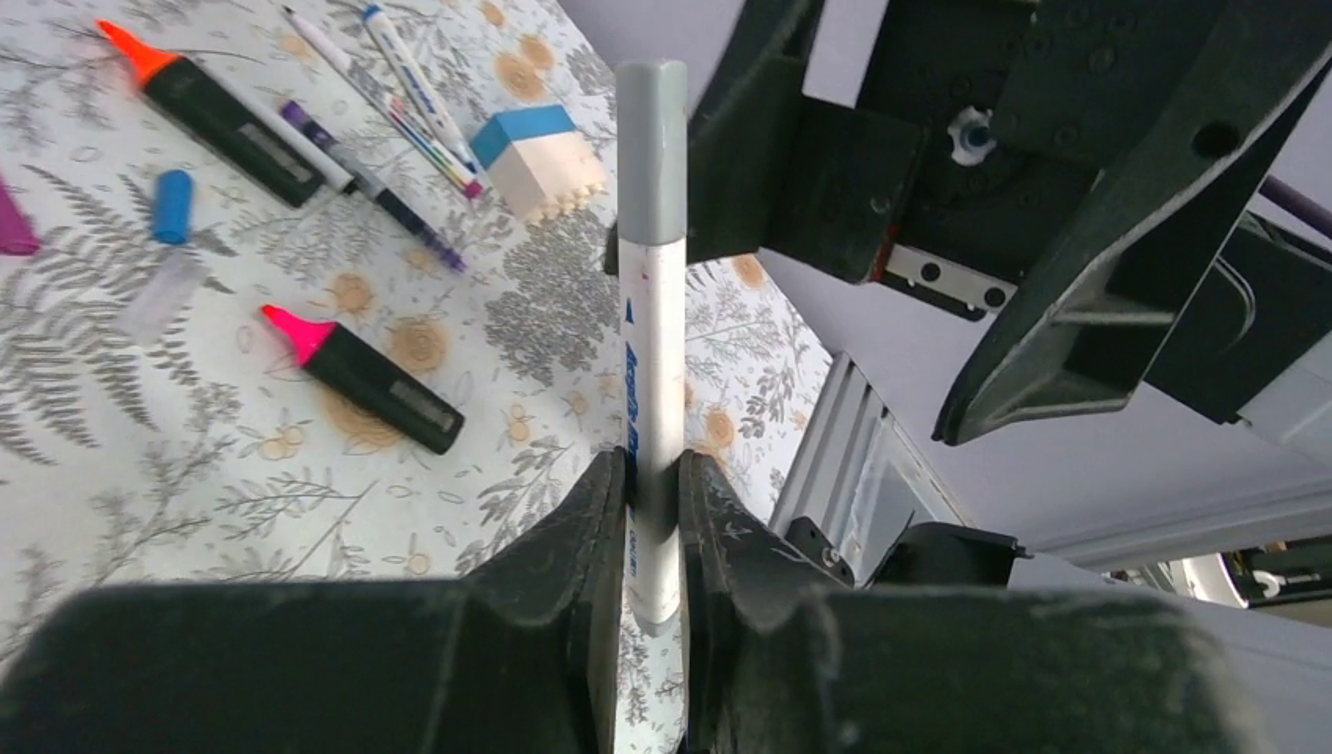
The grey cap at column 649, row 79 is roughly 12 millimeters across.
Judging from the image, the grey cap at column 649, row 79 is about 30 millimeters long.
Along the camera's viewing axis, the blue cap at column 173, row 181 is 278 millimeters out.
